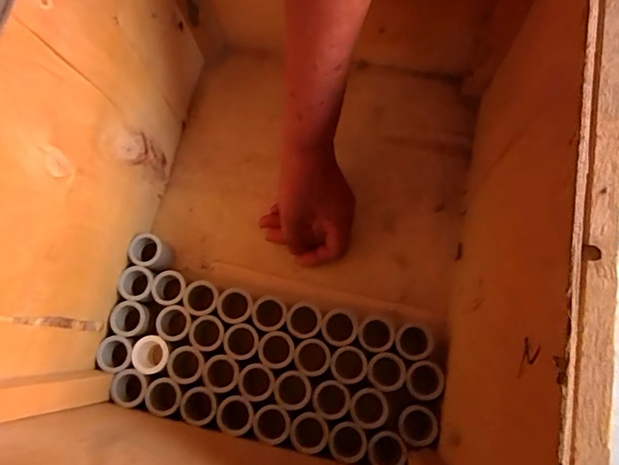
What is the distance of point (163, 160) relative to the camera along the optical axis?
18.66 inches

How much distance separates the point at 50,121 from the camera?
12.00 inches

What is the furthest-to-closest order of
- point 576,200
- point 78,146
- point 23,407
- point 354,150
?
1. point 354,150
2. point 78,146
3. point 23,407
4. point 576,200

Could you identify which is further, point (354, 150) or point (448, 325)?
point (354, 150)

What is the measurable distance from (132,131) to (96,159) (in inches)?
2.13

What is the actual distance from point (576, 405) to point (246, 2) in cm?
43.0

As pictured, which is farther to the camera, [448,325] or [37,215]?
[448,325]

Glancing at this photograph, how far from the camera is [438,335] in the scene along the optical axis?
421mm

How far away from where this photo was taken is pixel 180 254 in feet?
1.542

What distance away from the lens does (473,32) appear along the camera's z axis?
1.409ft

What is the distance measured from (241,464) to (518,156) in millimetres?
287

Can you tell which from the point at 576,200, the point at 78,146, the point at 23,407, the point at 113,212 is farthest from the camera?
the point at 113,212

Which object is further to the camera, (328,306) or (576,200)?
(328,306)

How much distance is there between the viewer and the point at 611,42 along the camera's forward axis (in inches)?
8.93

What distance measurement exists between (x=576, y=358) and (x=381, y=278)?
0.265 m

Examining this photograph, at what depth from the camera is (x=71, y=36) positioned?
0.306 meters

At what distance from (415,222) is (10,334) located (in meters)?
0.350

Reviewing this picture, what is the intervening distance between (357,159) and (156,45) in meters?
0.223

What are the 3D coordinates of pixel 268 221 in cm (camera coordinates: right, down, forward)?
(-4.1, -1.1, 45.6)

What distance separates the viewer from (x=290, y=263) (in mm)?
456

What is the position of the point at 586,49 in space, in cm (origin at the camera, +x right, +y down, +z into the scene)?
(13.6, -9.0, 22.6)

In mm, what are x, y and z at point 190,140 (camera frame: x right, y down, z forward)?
(-130, -101, 501)

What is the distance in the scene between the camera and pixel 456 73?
48.8 cm
